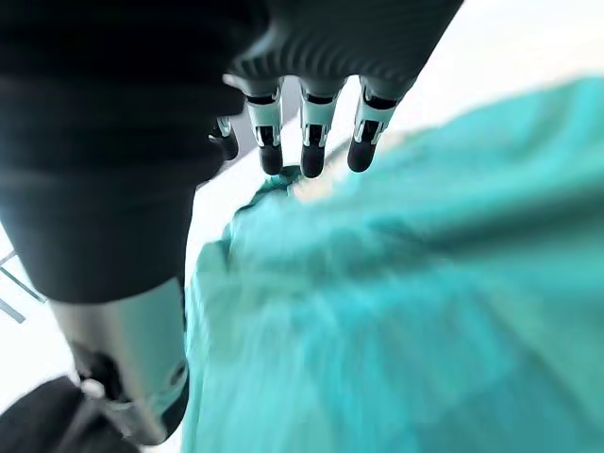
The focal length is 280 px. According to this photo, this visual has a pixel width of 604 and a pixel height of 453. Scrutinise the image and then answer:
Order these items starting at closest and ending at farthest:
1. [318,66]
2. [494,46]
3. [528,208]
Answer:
[318,66] < [528,208] < [494,46]

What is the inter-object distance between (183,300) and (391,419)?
0.408 feet

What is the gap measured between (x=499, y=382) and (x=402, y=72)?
130 millimetres

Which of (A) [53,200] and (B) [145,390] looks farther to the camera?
(B) [145,390]

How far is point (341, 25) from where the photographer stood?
0.061 meters

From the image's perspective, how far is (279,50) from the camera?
0.066 meters

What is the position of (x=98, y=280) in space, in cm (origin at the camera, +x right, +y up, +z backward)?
(-4.2, -0.9, -6.1)

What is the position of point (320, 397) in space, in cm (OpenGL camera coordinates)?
(1.6, -9.5, -16.9)

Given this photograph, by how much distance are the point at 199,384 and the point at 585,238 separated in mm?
253

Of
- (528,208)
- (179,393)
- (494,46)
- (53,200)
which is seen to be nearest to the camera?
(53,200)

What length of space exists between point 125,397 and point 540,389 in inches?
5.89

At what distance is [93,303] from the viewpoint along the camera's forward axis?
6.4 cm

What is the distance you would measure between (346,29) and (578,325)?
0.147m

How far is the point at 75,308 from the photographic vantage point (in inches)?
2.51

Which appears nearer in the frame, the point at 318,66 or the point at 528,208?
the point at 318,66

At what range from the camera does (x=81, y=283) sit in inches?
2.38

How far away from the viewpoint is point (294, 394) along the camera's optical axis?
17.8cm

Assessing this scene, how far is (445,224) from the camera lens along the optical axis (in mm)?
183

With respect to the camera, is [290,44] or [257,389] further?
[257,389]

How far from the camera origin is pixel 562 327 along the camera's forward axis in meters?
0.120

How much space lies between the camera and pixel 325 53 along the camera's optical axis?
68 mm

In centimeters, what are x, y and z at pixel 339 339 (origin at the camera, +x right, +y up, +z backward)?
(2.9, -6.6, -18.6)

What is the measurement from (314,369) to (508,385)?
4.02 inches
